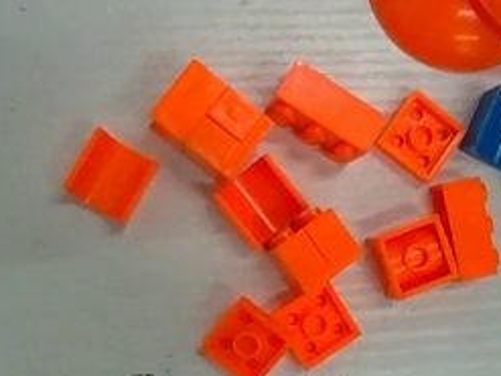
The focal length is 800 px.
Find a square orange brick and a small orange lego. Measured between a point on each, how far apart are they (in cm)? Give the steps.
Square orange brick: pixel (412, 253), depth ≈ 18.7 cm
Small orange lego: pixel (110, 179), depth ≈ 17.6 cm
Offset in the image plane ≈ 7.1 cm
Depth offset = 18.7 − 17.6 = 1.1 cm
Straight-line distance = √(offset in the image plane² + depth offset²) = √(7.1² + 1.1²) = 7.2 cm
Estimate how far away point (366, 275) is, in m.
0.19
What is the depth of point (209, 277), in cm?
18.5
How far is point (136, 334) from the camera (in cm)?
18.3
